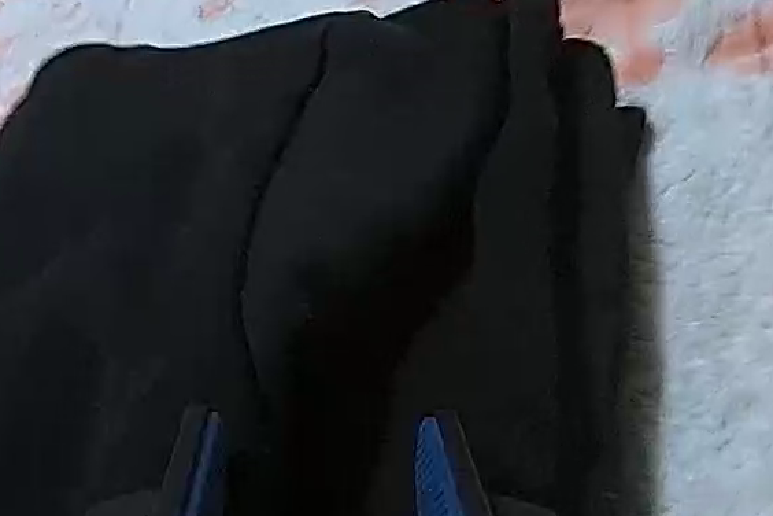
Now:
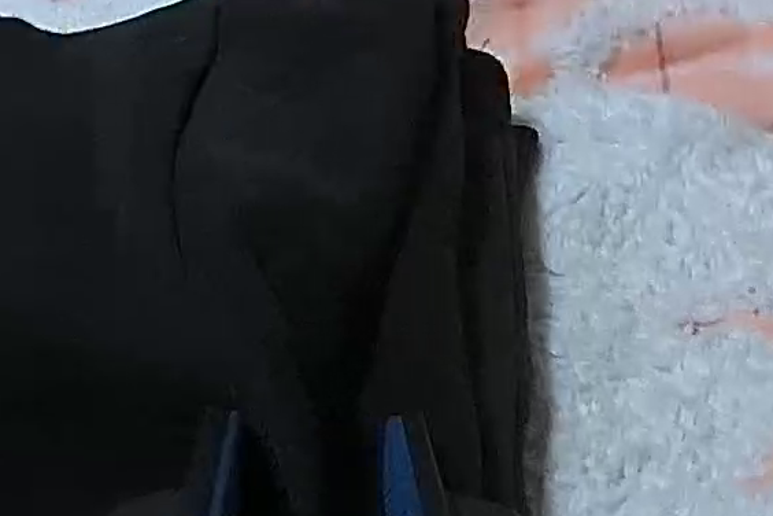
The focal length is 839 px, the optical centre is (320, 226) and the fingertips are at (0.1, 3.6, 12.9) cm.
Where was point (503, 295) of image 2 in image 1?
[606, 268]
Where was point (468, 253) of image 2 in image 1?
[565, 232]
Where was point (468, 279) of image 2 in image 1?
[565, 255]
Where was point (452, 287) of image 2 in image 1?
[543, 267]
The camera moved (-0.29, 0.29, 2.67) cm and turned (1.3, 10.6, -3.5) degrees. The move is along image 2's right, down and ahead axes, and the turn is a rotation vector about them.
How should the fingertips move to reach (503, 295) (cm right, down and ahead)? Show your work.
Match in image 1: (606, 268)
Lens distortion: too large to triangulate
Estimated depth ≈ 15.9 cm
Right of the camera = (x - centre x) * depth / focal length = (503 - 320) * 15.9 / 839 = 3.5 cm
Down from the camera = (y - centre y) * depth / focal length = (295 - 226) * 15.9 / 839 = 1.3 cm
Offset = (right, down, depth) - fingertips = (3.5, 1.3, 15.9) - (0.1, 3.6, 12.9) = (3.4, -2.3, 3.0) cm
Between the fingers? no
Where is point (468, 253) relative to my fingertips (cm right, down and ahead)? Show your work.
Match in image 1: (565, 232)
Lens distortion: too large to triangulate
Estimated depth ≈ 15.7 cm
Right of the camera = (x - centre x) * depth / focal length = (468 - 320) * 15.7 / 839 = 2.8 cm
Down from the camera = (y - centre y) * depth / focal length = (253 - 226) * 15.7 / 839 = 0.5 cm
Offset = (right, down, depth) - fingertips = (2.8, 0.5, 15.7) - (0.1, 3.6, 12.9) = (2.7, -3.1, 2.8) cm
Between the fingers? no
